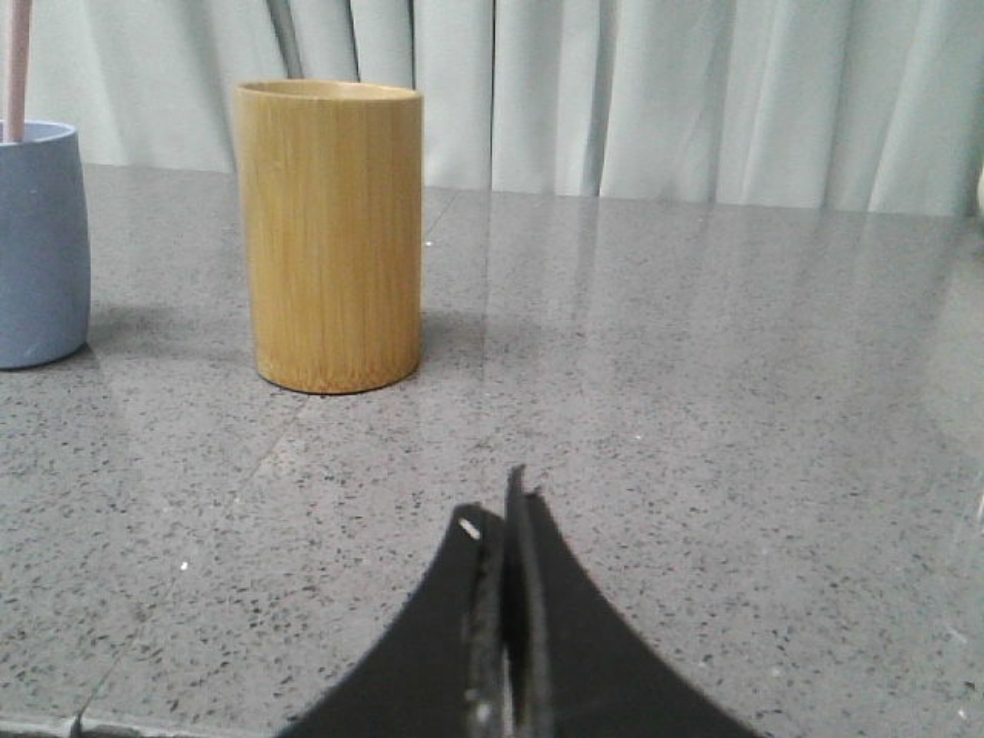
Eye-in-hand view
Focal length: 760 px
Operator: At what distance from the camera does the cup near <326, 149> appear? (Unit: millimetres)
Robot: About 304 millimetres.
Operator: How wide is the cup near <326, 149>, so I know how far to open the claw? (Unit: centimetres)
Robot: About 7.6 centimetres.
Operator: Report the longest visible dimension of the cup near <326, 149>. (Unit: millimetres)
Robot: About 149 millimetres.
